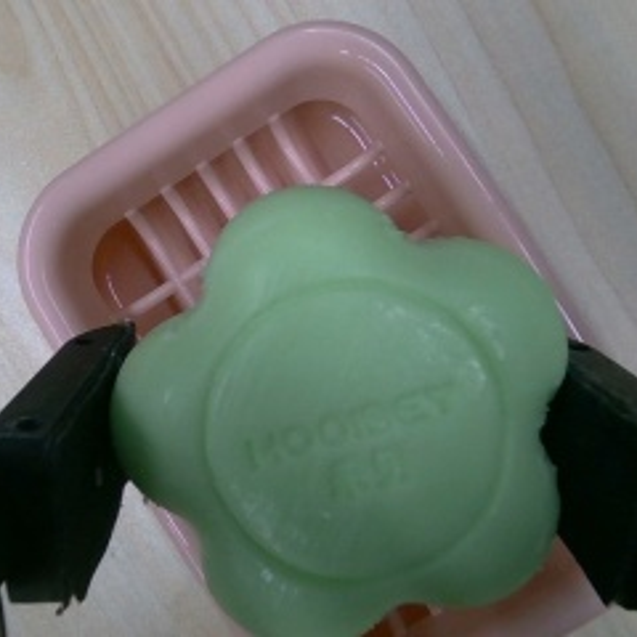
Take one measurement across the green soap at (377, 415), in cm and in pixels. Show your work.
Physical size ≈ 4.9 cm
Endpoints: (116, 402), (540, 424)
Size in the image = √((540 - 116)² + (424 - 402)²) = 425 px
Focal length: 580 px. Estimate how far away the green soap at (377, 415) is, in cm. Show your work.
Depth = focal length × physical size / size in the image = 580 × 4.9 / 425 = 6.7 cm
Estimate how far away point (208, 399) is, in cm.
6.3
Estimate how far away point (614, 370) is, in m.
0.08
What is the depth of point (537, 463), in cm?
6.5
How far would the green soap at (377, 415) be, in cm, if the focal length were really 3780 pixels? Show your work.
Depth = focal length × physical size / size in the image = 3780 × 4.9 / 425 = 43.6 cm
